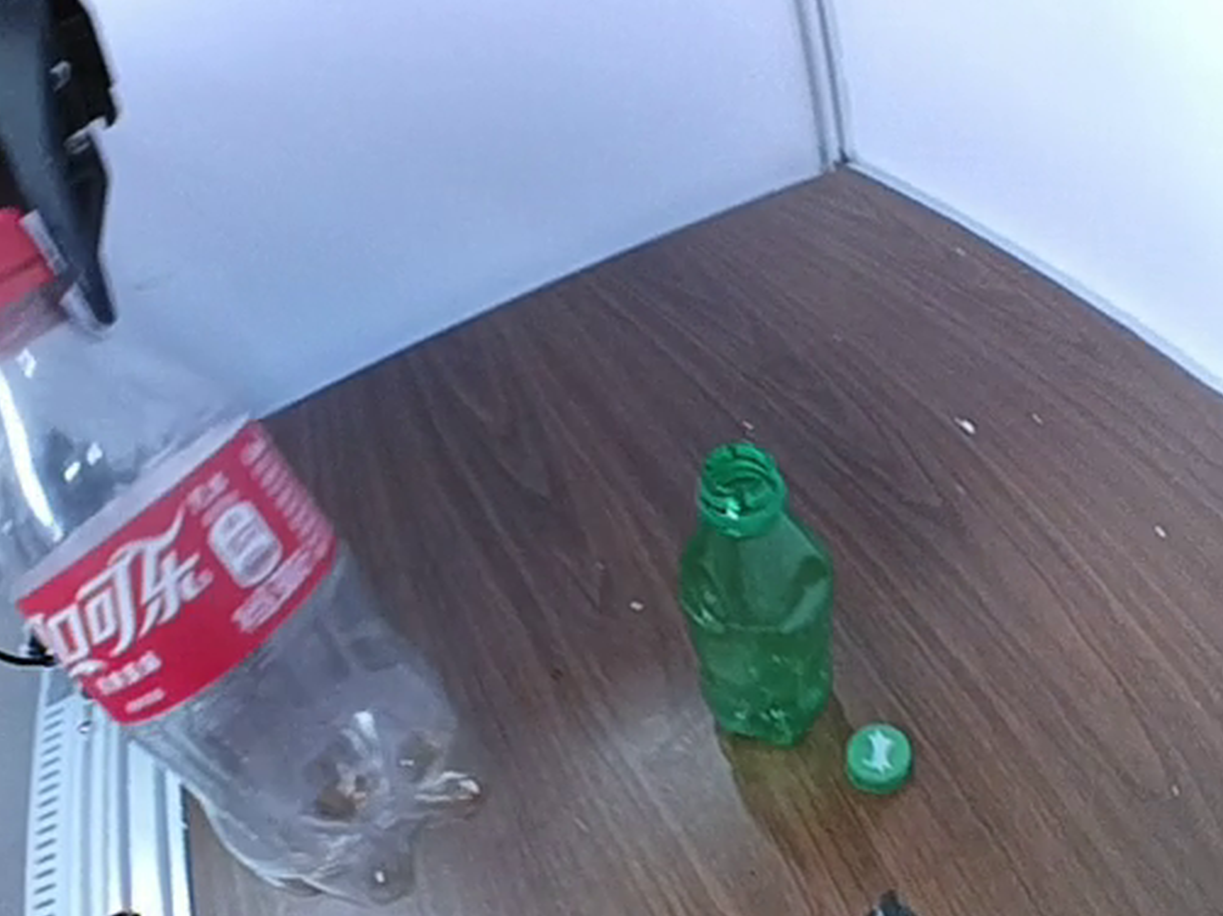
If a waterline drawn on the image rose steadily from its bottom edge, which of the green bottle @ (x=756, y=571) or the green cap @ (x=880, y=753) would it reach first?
The green cap.
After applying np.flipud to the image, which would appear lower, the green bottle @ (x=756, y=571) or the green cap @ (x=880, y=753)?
The green bottle.
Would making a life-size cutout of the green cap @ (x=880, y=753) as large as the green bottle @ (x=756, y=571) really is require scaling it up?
Yes.
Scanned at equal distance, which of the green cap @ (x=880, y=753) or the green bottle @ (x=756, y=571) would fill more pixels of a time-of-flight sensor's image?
The green bottle.
